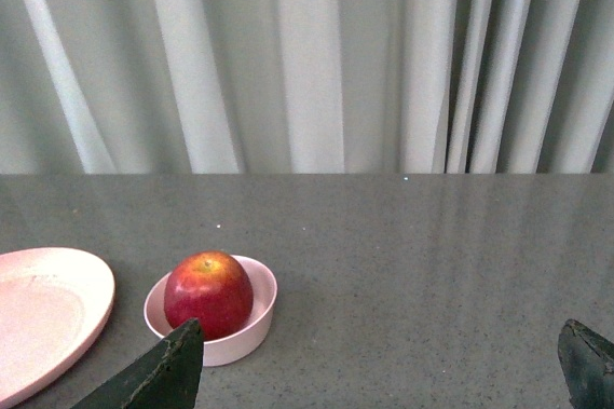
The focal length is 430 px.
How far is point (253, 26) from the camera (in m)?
0.619
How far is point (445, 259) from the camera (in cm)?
51.4
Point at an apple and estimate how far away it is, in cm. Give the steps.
Location: (207, 288)
Edges: (169, 279), (251, 309)
Apparent size = √((251 − 169)² + (309 − 279)²) = 87 px
Actual size ≈ 7.7 cm
Depth = focal length × actual size / apparent size = 430 × 7.7 / 87 = 38.1 cm
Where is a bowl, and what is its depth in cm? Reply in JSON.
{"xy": [221, 351], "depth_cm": 36.8}
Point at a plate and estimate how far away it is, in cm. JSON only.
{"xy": [56, 289], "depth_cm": 46.1}
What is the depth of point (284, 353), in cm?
39.1
